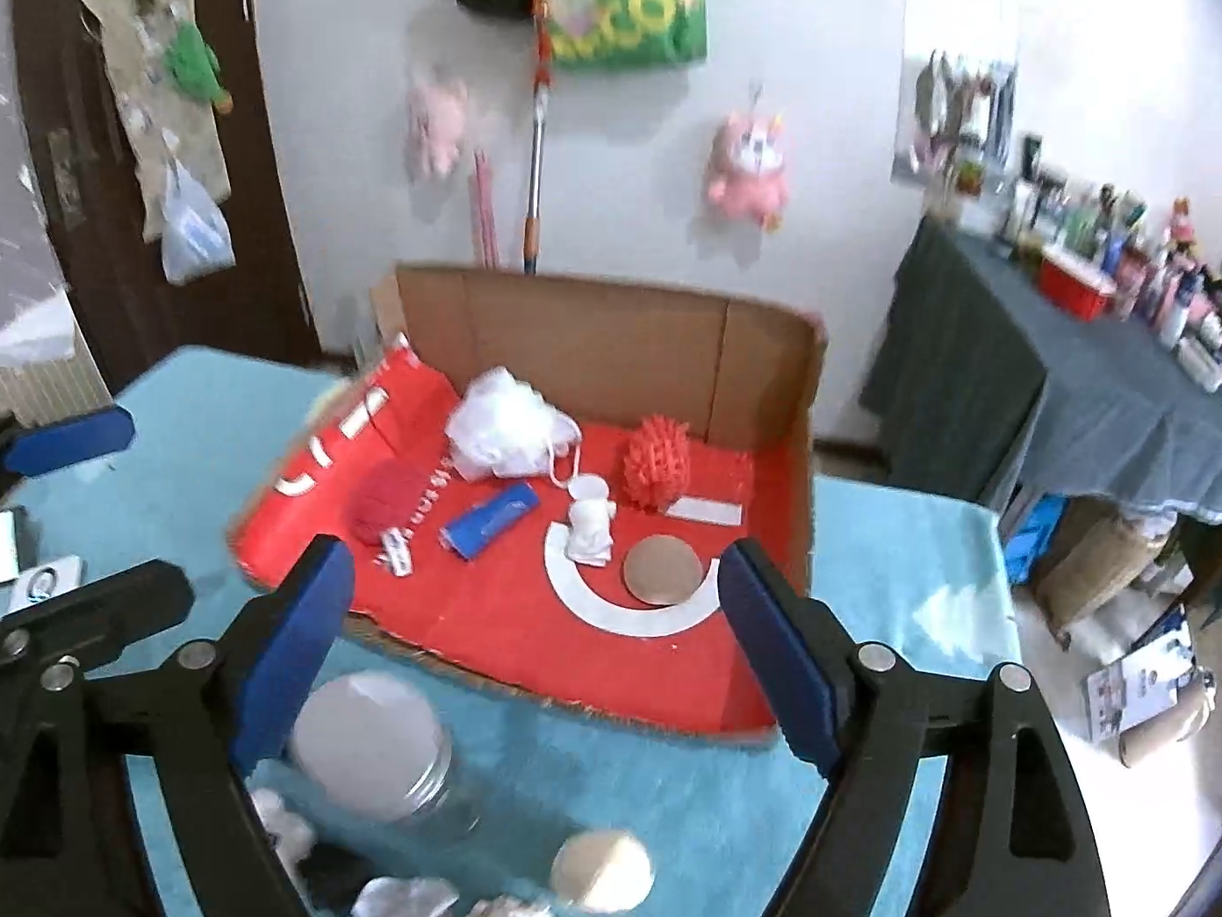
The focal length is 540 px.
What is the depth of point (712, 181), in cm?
111.9
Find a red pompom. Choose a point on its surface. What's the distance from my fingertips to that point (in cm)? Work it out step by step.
Where the fingertips would meet: at (536, 548), depth ~ 12.9 cm
Red pompom: at (657, 454), depth ~ 36.7 cm
Forward = object depth - fingertip depth = 36.7 - 12.9 = 23.8 cm
Right of the fingertips ~ 8.5 cm
Down from the fingertips ~ 0.2 cm
Distance = sqrt(forward**2 + right**2 + down**2) = sqrt(23.8**2 + 8.5**2 + 0.2**2) = 25.3 cm
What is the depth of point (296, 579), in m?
0.092
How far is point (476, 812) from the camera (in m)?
0.213
